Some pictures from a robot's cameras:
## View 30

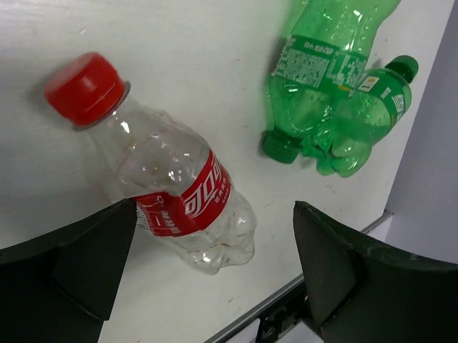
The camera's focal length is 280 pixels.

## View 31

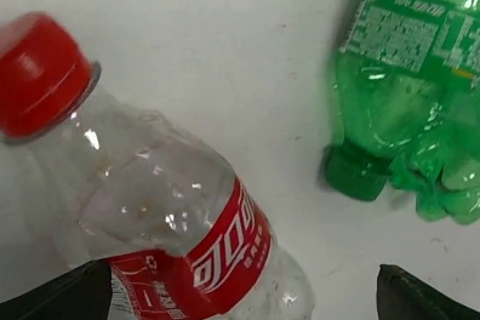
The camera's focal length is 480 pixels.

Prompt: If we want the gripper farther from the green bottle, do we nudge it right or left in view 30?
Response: left

